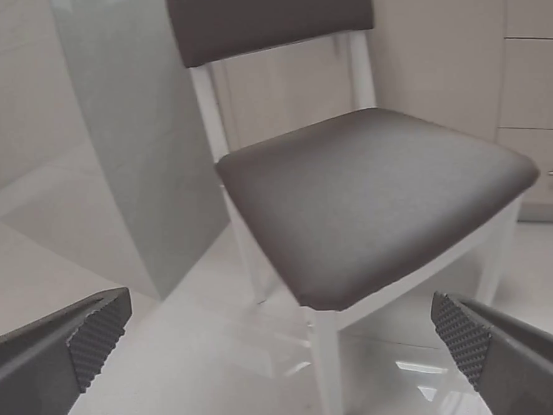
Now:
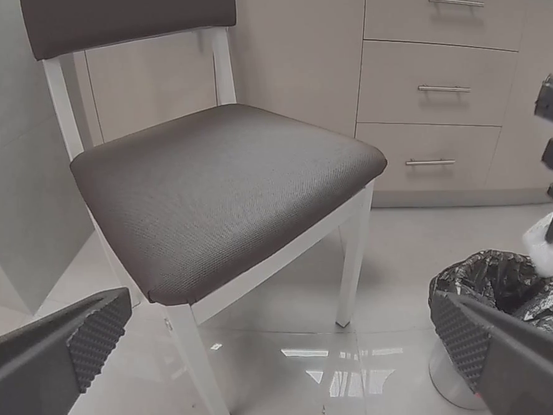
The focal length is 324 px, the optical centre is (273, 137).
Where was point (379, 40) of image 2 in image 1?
[521, 38]
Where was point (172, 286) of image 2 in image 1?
[325, 292]
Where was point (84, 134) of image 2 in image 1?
[227, 137]
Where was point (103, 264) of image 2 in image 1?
[234, 262]
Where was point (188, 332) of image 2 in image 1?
[327, 336]
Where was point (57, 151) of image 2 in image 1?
[198, 152]
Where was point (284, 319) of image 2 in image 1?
[407, 331]
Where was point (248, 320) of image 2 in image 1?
[369, 328]
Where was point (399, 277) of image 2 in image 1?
[532, 297]
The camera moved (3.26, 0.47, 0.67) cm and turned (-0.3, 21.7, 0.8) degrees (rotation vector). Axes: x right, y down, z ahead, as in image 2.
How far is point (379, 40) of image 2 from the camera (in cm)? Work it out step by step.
In image 1: (521, 38)
Lens distortion: too large to triangulate
Depth by eye: about 76.7 cm
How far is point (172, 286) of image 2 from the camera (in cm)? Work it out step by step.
In image 1: (325, 292)
Lens distortion: too large to triangulate
Depth by eye: about 25.5 cm
